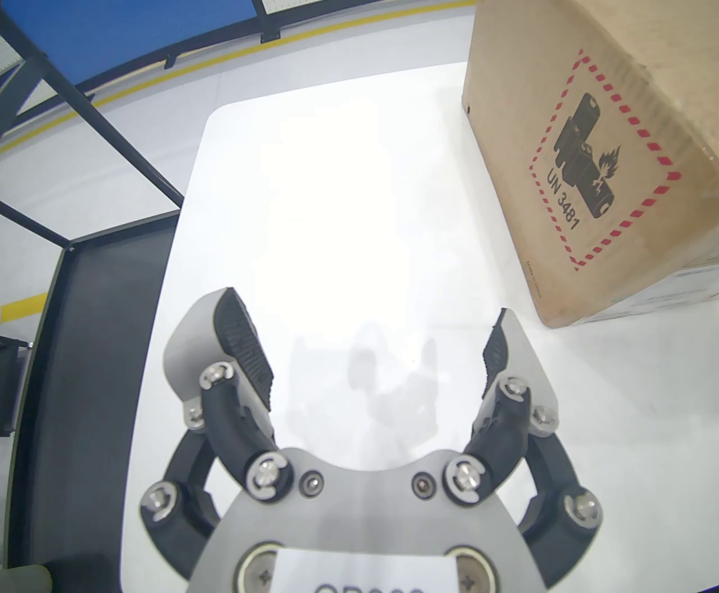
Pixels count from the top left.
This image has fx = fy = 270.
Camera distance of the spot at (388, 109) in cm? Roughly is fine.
35 cm.
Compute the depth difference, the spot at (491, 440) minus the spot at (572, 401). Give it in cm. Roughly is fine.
-13 cm.
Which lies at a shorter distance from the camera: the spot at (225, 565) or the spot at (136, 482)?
The spot at (225, 565).
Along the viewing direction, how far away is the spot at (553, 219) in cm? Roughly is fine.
18 cm.
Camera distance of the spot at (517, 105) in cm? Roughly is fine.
20 cm.
